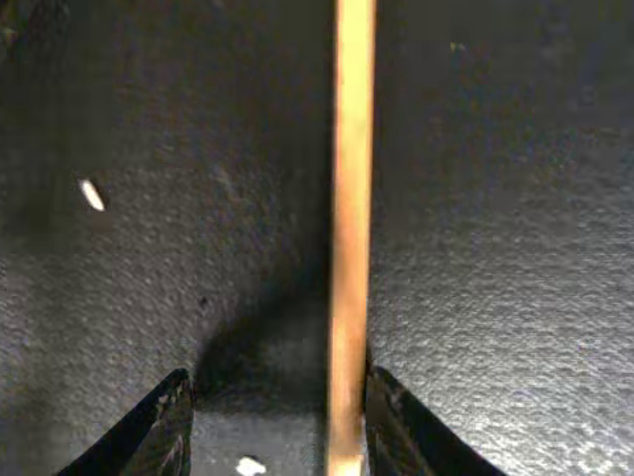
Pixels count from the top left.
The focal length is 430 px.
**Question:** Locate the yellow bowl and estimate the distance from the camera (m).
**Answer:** Can't see any yellow bowl

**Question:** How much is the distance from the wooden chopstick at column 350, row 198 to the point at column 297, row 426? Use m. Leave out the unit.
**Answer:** 0.054

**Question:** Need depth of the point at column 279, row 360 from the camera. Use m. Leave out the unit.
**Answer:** 0.098

